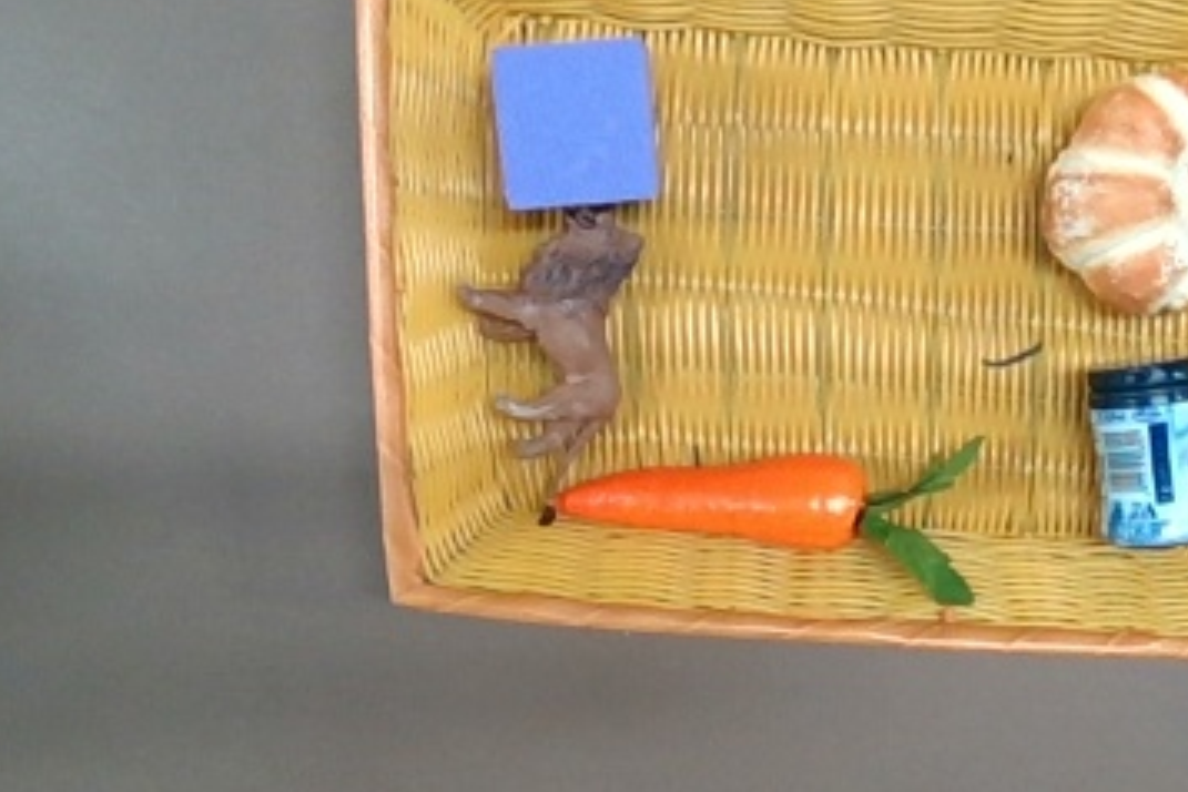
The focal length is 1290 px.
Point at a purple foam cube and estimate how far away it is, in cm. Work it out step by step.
Pixel: (574, 101)
Edges: (569, 44), (581, 203)
Span in the image = sqrt((581 - 569)^2 + (203 - 44)^2) = 159 px
Actual span: about 6.0 cm
Depth = focal length * actual span / span in the image = 1290 * 6.0 / 159 = 48.7 cm
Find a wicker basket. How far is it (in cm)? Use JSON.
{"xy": [870, 81], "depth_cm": 55.4}
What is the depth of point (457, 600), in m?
0.542
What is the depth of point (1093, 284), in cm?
54.4
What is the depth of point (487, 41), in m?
0.548
